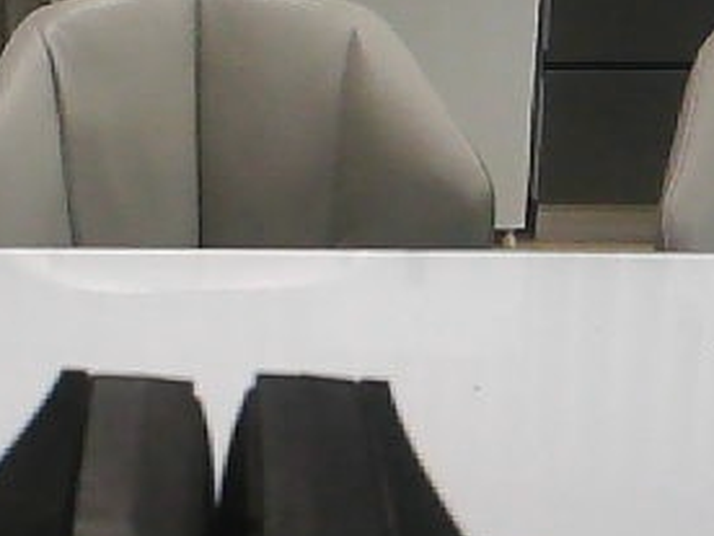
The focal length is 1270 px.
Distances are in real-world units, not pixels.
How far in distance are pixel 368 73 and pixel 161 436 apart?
1.08m

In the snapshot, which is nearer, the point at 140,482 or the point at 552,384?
the point at 140,482

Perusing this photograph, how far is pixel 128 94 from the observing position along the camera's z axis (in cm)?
115.5

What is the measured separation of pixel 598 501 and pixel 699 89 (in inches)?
23.86

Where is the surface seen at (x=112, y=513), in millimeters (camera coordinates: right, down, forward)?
(-18, 18, 92)

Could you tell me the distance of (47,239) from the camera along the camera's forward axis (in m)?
1.10

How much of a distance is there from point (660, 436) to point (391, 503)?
584 mm

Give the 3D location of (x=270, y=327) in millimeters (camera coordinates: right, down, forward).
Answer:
(-53, 36, 780)

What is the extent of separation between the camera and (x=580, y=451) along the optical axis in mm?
638

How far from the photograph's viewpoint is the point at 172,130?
1.18m

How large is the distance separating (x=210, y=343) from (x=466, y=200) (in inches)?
16.20

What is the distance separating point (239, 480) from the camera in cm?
10.1

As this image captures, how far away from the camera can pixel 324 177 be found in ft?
3.85

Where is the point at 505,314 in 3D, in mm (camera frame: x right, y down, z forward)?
(93, 29, 821)

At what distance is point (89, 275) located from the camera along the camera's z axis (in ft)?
2.84

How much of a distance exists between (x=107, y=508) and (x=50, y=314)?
719mm

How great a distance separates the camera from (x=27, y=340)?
0.74 m

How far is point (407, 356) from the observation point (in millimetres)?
747

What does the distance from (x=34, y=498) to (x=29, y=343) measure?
2.197 feet
